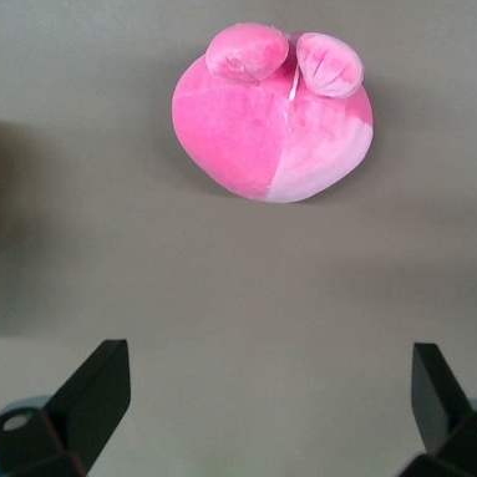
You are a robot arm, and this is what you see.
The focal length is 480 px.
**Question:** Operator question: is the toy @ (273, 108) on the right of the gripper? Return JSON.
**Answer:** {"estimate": false}

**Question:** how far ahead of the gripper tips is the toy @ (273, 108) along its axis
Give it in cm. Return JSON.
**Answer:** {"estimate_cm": 22.2}

